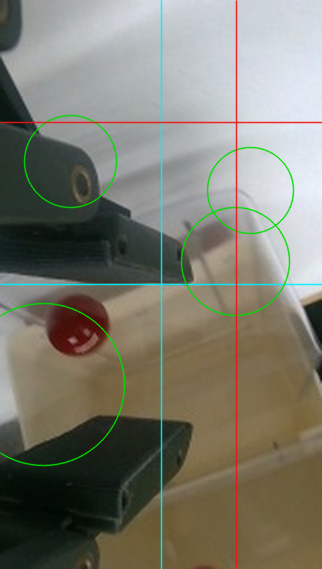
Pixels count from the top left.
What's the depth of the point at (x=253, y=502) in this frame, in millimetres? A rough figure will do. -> about 150 mm
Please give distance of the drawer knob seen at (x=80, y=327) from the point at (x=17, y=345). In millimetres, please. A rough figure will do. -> about 97 mm
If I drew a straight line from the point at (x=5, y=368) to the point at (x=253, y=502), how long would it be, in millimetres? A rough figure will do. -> about 121 mm
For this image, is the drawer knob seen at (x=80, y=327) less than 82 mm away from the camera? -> no
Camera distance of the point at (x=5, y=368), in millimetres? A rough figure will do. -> about 201 mm
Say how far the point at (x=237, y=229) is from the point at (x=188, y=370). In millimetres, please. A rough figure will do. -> about 66 mm
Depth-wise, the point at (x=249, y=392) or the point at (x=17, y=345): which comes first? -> the point at (x=249, y=392)
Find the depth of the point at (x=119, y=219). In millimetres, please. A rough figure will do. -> about 73 mm
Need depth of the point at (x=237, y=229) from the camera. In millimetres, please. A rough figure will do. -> about 197 mm
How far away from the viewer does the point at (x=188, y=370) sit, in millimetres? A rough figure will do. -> about 178 mm
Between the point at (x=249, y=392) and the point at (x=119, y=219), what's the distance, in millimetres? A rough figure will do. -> about 117 mm
